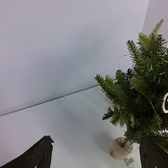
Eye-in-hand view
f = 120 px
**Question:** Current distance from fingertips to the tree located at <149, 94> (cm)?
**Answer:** 12.2

